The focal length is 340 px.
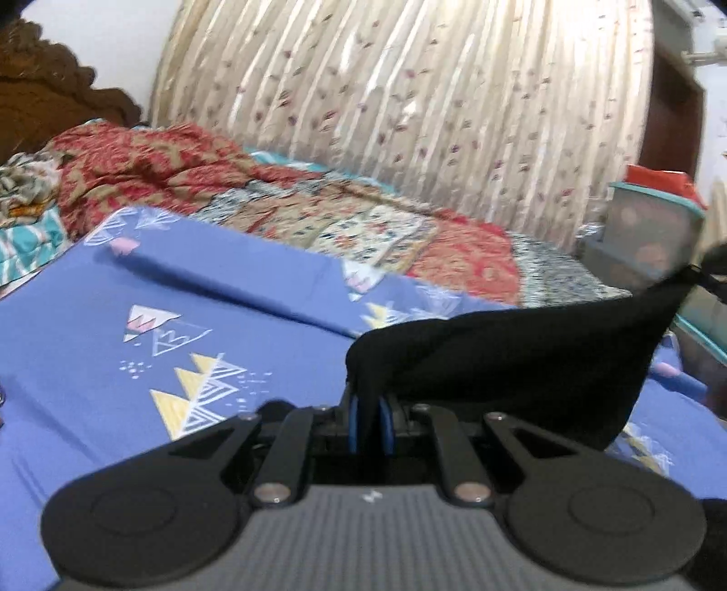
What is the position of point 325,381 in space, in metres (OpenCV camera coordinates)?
(-0.054, 0.074, 0.387)

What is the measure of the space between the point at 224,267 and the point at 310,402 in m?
0.296

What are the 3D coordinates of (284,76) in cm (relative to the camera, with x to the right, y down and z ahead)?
(-33.5, -91.1, 102.0)

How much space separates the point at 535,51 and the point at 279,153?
1.124 metres

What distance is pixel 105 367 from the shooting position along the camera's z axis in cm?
27.8

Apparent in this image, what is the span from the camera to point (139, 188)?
0.627 m

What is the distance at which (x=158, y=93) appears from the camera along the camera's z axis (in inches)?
39.39

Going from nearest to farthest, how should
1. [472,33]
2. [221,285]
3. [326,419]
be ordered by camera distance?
[326,419] < [221,285] < [472,33]

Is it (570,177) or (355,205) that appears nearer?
(355,205)

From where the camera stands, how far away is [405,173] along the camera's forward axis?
1.209 metres

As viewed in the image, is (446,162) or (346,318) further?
(446,162)

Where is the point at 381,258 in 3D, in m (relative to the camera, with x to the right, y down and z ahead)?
(0.017, -0.104, 0.607)

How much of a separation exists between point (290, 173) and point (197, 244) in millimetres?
556

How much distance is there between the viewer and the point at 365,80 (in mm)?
1033

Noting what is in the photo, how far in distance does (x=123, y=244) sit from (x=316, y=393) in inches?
18.34

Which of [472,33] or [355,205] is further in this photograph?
[472,33]

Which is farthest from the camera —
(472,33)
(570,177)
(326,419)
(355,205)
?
(570,177)

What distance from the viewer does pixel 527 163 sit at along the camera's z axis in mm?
1158

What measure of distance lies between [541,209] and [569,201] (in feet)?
0.456

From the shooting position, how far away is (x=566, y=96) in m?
1.005

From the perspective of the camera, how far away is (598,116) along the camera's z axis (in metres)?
1.021

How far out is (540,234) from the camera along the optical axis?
1.289m

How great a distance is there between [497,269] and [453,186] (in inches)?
26.37
